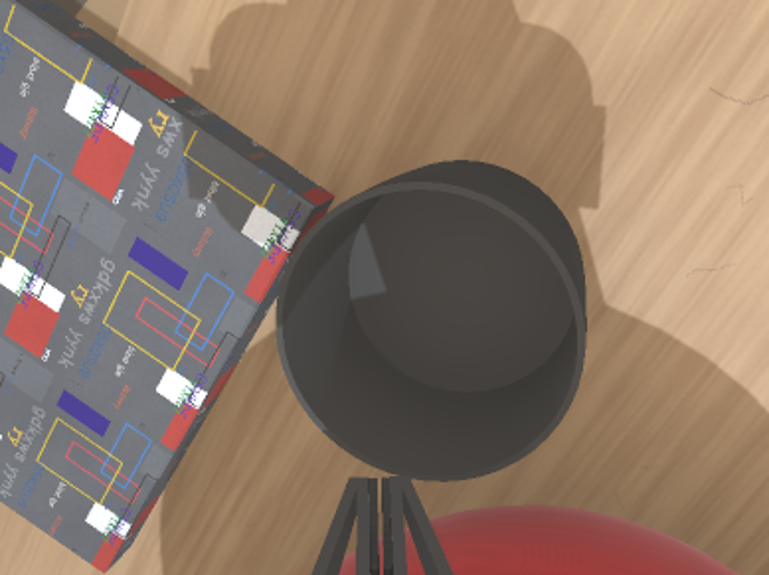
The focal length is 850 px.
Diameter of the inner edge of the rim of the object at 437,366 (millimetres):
65
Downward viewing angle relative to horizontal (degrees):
69
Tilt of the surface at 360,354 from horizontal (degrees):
87
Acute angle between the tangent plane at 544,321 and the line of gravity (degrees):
90
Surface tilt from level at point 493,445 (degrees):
89
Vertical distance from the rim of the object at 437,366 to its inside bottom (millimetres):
46
